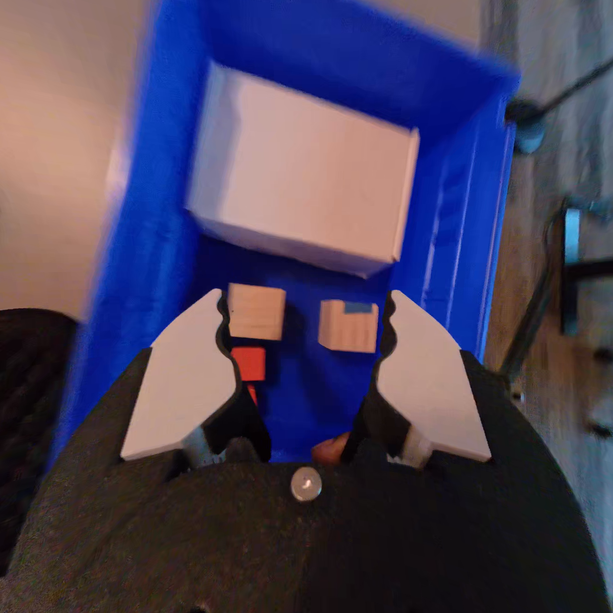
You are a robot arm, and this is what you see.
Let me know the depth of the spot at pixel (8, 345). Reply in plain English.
18.0 cm or so.
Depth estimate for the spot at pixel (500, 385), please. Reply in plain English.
Maybe 27.6 cm.
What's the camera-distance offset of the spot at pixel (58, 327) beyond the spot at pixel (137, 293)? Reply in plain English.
4.3 cm more distance.
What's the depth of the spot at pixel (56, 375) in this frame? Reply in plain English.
18.5 cm, roughly.
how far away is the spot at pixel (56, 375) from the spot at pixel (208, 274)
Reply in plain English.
The distance is about 12.8 cm.
